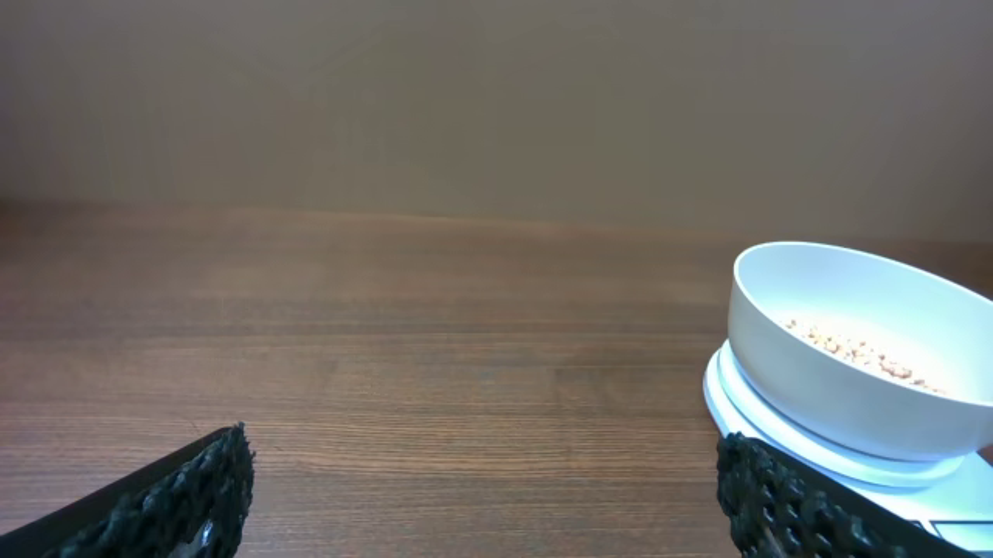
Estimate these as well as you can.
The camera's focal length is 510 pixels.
The lateral and vertical move bringing the gripper in line with the white scale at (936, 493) is 0.25 metres right and 0.16 metres down.
In the pointing direction, the distance still to close between the jaws and the white scale is 0.13 metres.
Measured left/right from the fingertips, the white bowl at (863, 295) sits 0.27 metres right.
